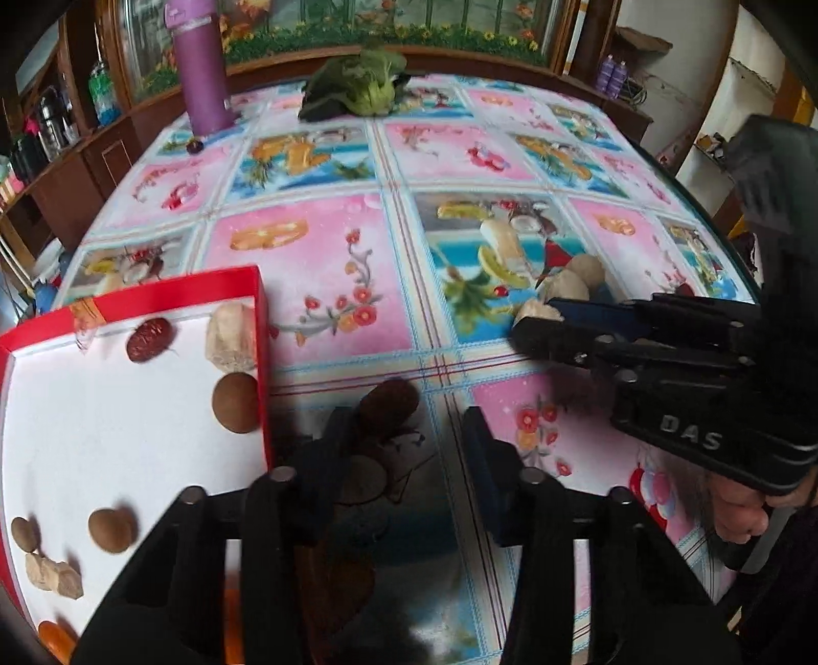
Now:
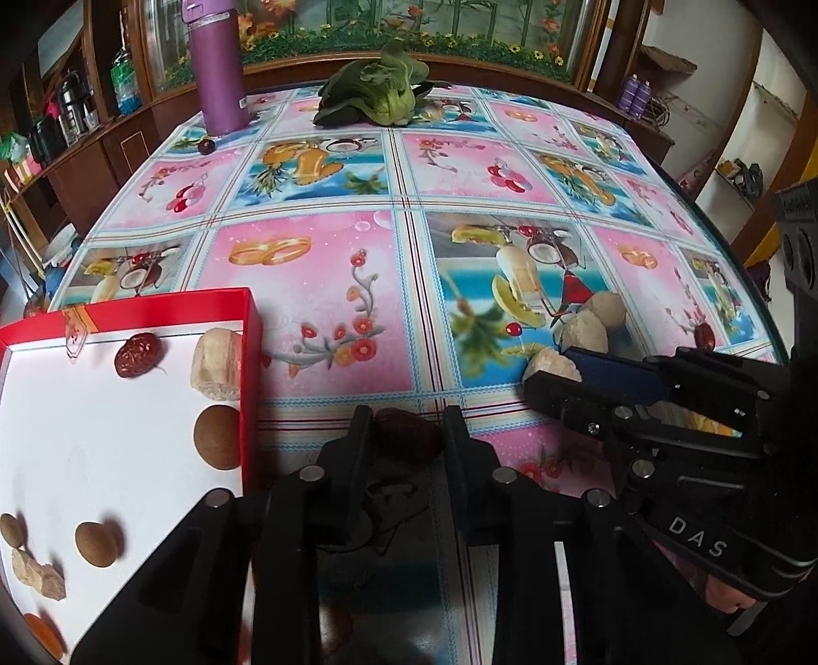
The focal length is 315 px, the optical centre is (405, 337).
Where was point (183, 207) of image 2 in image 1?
[178, 204]
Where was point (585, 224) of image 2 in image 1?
[563, 197]
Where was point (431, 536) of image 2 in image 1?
[441, 482]
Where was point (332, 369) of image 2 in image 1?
[337, 335]
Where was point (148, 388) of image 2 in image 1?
[159, 370]
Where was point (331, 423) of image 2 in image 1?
[340, 383]
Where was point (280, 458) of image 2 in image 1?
[295, 420]
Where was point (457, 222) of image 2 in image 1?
[441, 200]
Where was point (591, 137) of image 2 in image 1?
[567, 117]
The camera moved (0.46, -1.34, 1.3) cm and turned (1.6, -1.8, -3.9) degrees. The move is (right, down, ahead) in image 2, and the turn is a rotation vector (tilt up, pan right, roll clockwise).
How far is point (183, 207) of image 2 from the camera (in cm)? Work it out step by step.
Same point in image 1: (178, 204)
Lens distortion: too large to triangulate
Estimated depth ≈ 19.9 cm
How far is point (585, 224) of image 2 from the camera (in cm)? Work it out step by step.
Same point in image 1: (563, 197)
Lens distortion: too large to triangulate
Estimated depth ≈ 22.1 cm
